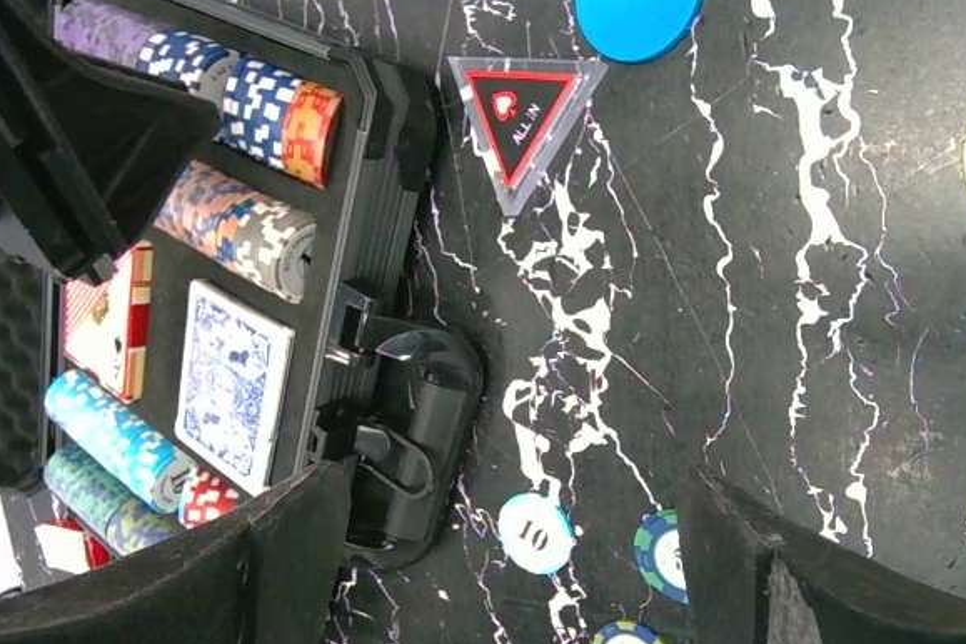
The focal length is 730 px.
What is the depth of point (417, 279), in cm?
35.0
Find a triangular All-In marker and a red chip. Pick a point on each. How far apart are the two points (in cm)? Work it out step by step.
Triangular All-In marker: at (526, 97), depth ≈ 29.1 cm
Red chip: at (217, 489), depth ≈ 37.6 cm
Difference across the image ≈ 23.5 cm
Depth difference = 37.6 - 29.1 = 8.5 cm
Total distance = √(difference across the image² + depth difference²) = √(23.5² + 8.5²) = 25.0 cm
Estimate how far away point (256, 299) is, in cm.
33.3
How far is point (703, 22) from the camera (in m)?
0.260
